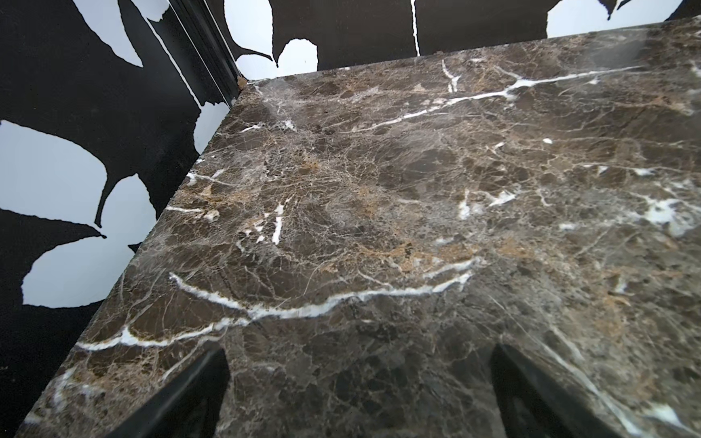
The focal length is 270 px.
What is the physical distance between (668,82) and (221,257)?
41.0cm

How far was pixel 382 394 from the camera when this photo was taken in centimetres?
14.7

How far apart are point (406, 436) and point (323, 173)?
0.626 feet

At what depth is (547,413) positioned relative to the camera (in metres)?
0.070

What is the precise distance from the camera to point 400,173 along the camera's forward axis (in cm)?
23.5

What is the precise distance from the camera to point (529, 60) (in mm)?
291

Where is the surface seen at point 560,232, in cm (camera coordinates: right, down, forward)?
(13.7, 0.8, 17.5)

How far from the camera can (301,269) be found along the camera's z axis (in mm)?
200

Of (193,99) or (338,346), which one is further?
(193,99)

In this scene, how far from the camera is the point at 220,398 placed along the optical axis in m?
0.097

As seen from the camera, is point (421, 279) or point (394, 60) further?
point (394, 60)

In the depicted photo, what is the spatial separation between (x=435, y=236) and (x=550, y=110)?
0.550 ft

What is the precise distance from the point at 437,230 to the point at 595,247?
0.307ft

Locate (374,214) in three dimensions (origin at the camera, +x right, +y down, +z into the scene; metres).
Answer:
(0.019, -0.004, 0.215)

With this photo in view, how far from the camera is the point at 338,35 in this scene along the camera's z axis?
1.209ft

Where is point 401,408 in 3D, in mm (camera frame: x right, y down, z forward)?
(26, 89, 142)

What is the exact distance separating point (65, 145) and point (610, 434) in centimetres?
35.9

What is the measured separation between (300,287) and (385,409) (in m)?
0.086

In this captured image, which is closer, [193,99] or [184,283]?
[184,283]

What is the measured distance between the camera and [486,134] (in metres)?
0.240

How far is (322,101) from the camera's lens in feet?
1.087

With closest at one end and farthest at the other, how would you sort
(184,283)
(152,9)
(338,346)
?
1. (338,346)
2. (184,283)
3. (152,9)

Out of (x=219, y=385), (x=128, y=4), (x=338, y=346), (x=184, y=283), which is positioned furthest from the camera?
(x=128, y=4)
